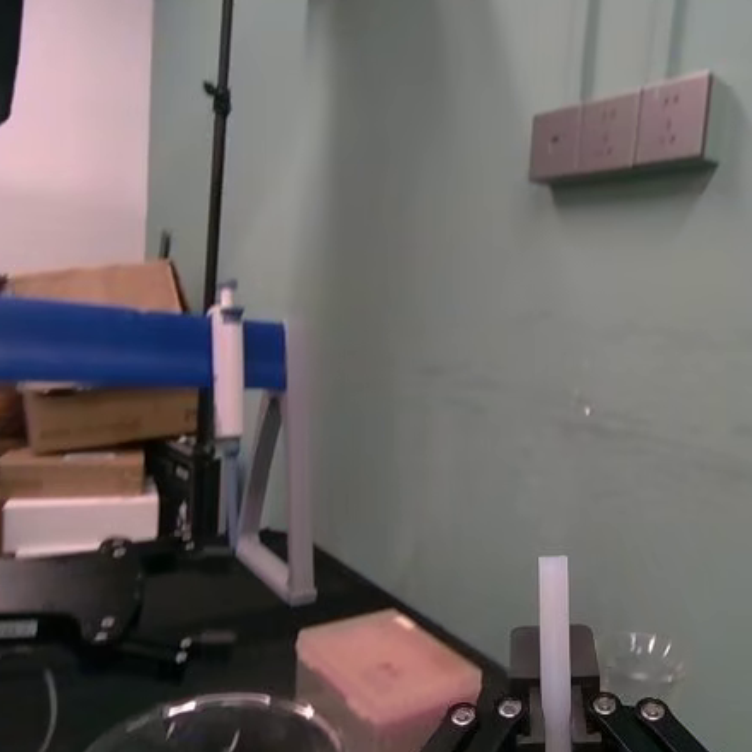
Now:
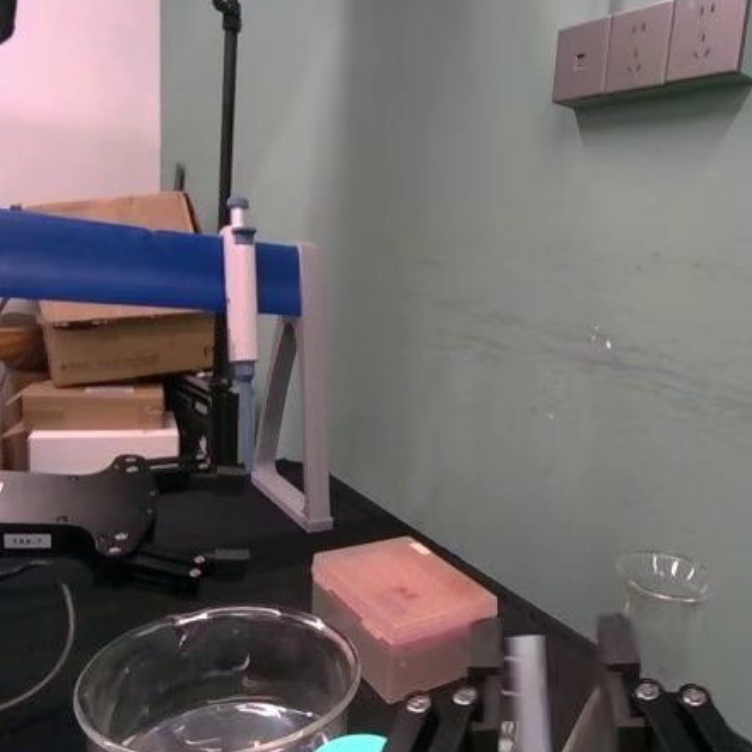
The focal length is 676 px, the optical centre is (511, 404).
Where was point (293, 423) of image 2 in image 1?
[276, 492]
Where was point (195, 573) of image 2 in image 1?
[181, 657]
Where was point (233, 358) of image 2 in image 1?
[219, 434]
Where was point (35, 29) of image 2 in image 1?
[27, 106]
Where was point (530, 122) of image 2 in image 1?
[508, 198]
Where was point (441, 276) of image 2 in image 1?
[423, 343]
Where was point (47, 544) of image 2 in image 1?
[32, 632]
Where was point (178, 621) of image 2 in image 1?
[167, 712]
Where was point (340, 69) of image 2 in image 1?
[325, 145]
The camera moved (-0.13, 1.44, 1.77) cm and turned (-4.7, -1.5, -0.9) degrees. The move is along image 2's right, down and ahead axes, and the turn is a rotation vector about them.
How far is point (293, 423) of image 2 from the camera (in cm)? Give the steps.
In image 1: (276, 492)
Lens distortion: small
Without the rotation = (276, 492) rotated by (4.7, 1.5, 0.9) degrees = (296, 432)
Parallax in y = 432 - 423 = 9 px, too small to triangulate
Depth: about 157.5 cm
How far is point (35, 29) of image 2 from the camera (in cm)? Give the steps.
In image 1: (27, 106)
Lens distortion: small
Without the rotation = (27, 106) rotated by (4.7, 1.5, 0.9) degrees = (39, 36)
Parallax in y = 36 - 29 = 7 px, too small to triangulate
Depth: about 213.5 cm
